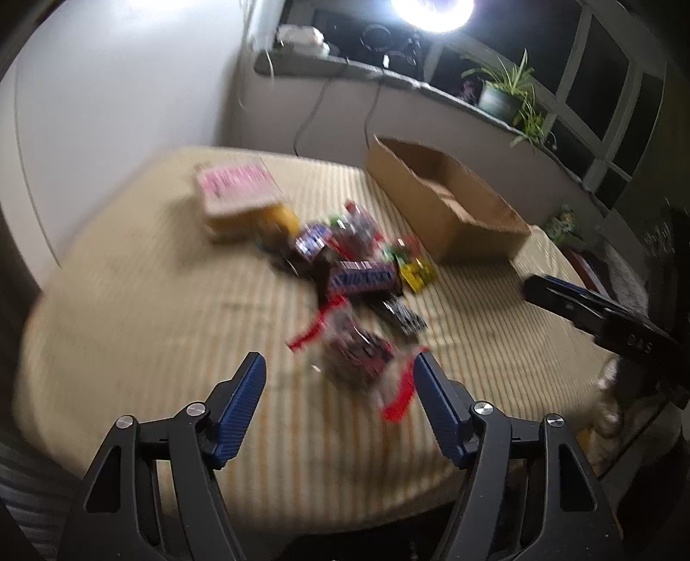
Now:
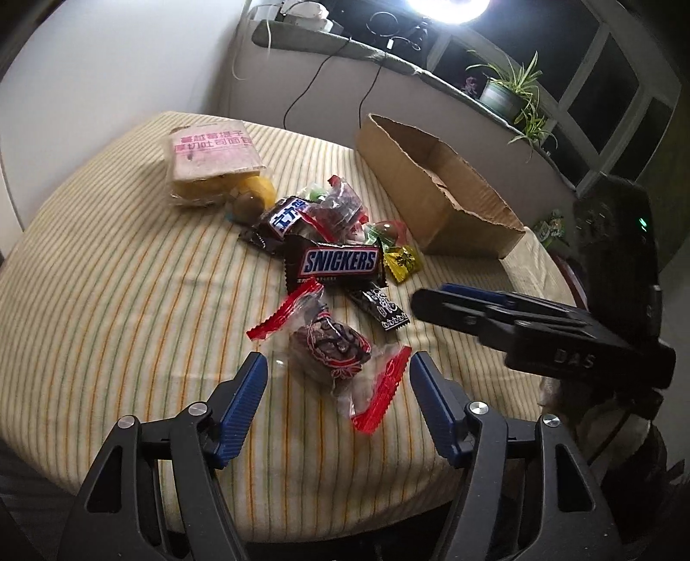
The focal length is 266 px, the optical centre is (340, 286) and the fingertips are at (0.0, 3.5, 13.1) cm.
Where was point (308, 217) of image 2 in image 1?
[330, 241]
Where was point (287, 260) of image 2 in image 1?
[315, 280]
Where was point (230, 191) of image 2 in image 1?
[257, 222]
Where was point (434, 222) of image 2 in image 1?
[444, 234]
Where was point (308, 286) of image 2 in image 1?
[336, 301]
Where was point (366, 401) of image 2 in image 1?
[393, 396]
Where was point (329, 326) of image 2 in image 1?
[357, 334]
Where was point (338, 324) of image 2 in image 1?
[365, 332]
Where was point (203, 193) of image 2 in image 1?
[232, 225]
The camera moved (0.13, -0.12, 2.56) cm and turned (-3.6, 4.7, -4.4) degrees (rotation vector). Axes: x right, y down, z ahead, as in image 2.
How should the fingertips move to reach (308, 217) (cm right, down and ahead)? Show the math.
Match in image 1: (330, 241)
Lens distortion: small
Corrected for the turn = (330, 241) rotated by (3.6, -4.7, 4.4) degrees = (312, 222)
Parallax in y = 222 - 217 = 5 px, too small to triangulate
Depth by eye ≈ 20.1 cm
Right of the camera ≈ -2.5 cm
Down from the camera ≈ -5.4 cm
From the fingertips = (right, down, depth) - fingertips = (-2.5, -5.4, 20.1) - (0.0, 3.5, 13.1) = (-2.5, -8.9, 7.0) cm
Between the fingers? no
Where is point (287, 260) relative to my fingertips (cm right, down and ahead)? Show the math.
Match in image 1: (315, 280)
Lens distortion: small
Corrected for the turn = (315, 280) rotated by (3.6, -4.7, 4.4) degrees = (294, 260)
Parallax in x = 294 - 287 = 7 px, too small to triangulate
Depth by eye ≈ 17.5 cm
Right of the camera = (x - centre x) * depth / focal length = (287 - 340) * 17.5 / 266 = -3.5 cm
Down from the camera = (y - centre y) * depth / focal length = (260 - 286) * 17.5 / 266 = -1.7 cm
From the fingertips = (right, down, depth) - fingertips = (-3.5, -1.7, 17.5) - (0.0, 3.5, 13.1) = (-3.5, -5.2, 4.4) cm
Between the fingers? no
